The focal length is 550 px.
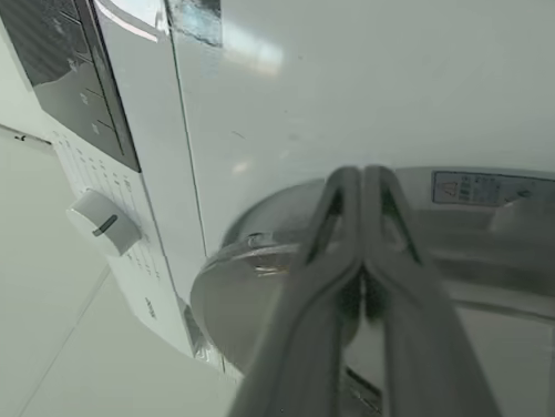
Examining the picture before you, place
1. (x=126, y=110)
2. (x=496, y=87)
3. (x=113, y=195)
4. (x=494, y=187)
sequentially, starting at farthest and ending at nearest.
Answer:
(x=113, y=195), (x=126, y=110), (x=494, y=187), (x=496, y=87)

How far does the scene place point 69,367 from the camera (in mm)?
1438

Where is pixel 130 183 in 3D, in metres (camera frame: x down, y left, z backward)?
(-0.018, 0.098, -0.382)

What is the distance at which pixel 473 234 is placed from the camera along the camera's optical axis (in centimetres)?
20.5

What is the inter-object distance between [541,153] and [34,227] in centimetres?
162.8

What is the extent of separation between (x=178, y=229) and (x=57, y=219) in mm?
1352

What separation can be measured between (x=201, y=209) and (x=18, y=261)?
4.549 ft

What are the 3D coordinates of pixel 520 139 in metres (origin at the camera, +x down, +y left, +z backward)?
(-0.026, -0.091, -0.195)

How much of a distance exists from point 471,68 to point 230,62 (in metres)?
0.101

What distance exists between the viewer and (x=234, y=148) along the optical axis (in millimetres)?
283

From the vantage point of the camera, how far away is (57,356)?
1.453 m

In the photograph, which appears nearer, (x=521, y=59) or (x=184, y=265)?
(x=521, y=59)

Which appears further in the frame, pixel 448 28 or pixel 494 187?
pixel 494 187

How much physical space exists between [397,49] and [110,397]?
1.382 meters

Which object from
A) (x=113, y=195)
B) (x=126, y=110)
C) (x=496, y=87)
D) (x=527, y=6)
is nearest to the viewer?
(x=527, y=6)

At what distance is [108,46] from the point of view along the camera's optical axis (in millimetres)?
270

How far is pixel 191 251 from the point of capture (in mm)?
418

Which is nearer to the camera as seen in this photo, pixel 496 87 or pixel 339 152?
pixel 496 87

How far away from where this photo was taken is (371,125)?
224 millimetres

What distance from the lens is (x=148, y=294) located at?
55.1 cm

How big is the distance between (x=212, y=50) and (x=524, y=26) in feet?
0.418

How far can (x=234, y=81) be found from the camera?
0.240 metres

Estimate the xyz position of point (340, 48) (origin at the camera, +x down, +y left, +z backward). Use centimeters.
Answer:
(-6.0, -2.3, -19.7)
